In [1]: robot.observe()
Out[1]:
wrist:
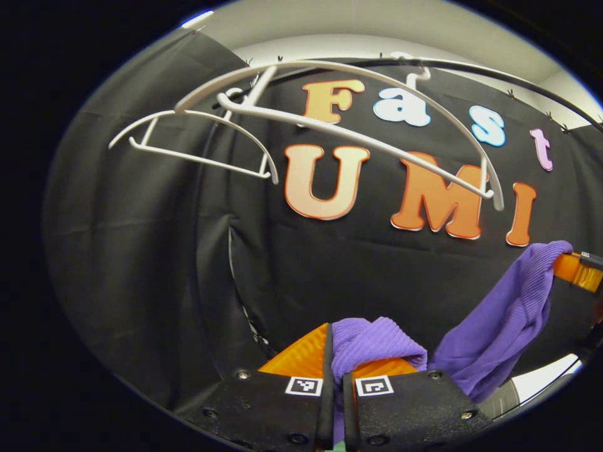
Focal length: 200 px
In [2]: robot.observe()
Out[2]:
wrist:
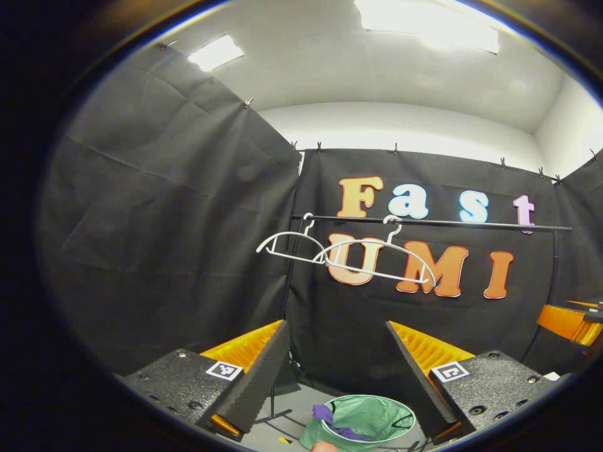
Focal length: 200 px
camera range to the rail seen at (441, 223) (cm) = 43.3
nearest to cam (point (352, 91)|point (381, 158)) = point (381, 158)
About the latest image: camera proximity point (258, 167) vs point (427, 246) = point (427, 246)
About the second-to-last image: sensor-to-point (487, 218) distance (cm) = 50.0
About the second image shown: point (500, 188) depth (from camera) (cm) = 73.3
